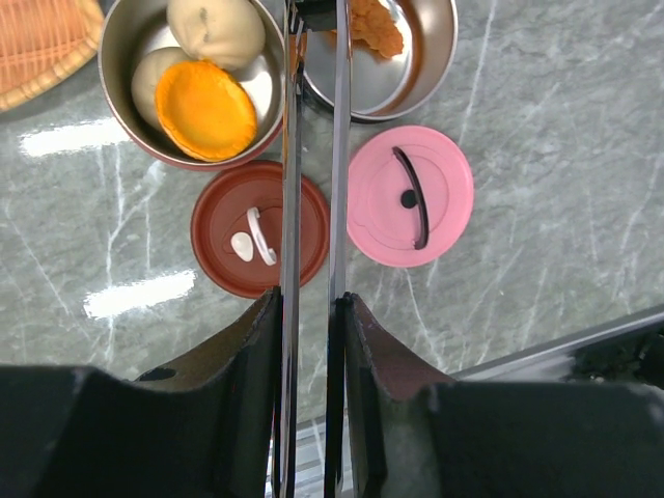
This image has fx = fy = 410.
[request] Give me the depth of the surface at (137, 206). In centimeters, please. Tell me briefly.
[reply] Close to 32.1cm.
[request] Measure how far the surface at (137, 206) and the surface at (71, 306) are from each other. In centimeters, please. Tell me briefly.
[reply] They're about 9.9cm apart.
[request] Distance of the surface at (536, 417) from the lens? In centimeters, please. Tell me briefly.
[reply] It's 3.2cm away.
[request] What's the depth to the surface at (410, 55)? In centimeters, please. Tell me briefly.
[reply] Around 32.7cm.
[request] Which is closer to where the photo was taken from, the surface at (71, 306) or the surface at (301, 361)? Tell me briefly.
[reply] The surface at (71, 306) is closer to the camera.
